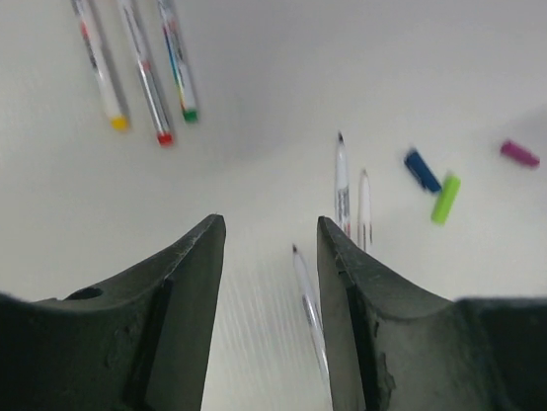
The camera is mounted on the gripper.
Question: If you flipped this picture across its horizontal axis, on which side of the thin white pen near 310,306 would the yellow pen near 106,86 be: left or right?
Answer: left

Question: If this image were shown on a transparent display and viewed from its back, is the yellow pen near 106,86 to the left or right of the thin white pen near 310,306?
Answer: right

